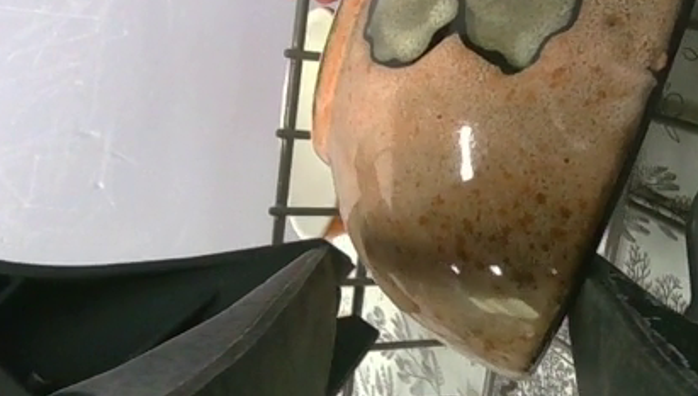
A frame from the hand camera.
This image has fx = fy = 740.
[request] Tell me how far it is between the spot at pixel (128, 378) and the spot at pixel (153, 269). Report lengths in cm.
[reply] ~12.3cm.
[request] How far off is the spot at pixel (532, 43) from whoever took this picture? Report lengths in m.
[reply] ~0.117m.
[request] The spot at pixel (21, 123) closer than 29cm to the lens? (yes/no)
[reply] No.
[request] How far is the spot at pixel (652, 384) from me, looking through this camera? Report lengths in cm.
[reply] ~7.7cm.
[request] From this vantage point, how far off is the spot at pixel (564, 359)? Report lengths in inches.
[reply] ~10.3in.
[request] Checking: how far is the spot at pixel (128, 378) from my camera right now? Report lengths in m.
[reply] ~0.088m.
